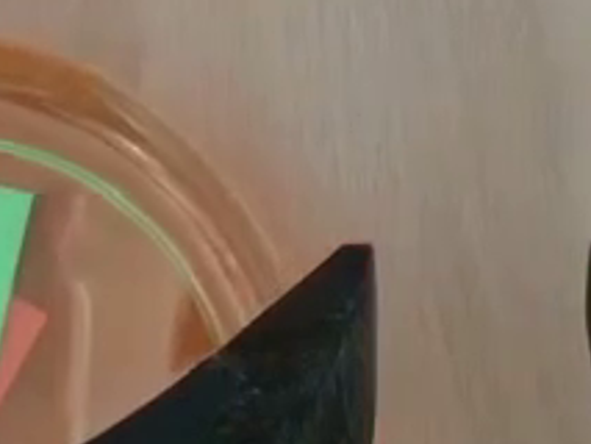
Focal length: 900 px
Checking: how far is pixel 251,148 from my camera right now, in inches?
Measured from the camera, pixel 251,148 is 6.6in away.
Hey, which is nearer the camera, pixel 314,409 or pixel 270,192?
The nearer to the camera, of pixel 314,409 and pixel 270,192, is pixel 314,409.
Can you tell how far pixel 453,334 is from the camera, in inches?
The camera depth at pixel 453,334 is 6.3in.
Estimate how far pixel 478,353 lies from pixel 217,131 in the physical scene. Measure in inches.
A straight line from pixel 217,131 to pixel 478,353 would be 2.4in long.
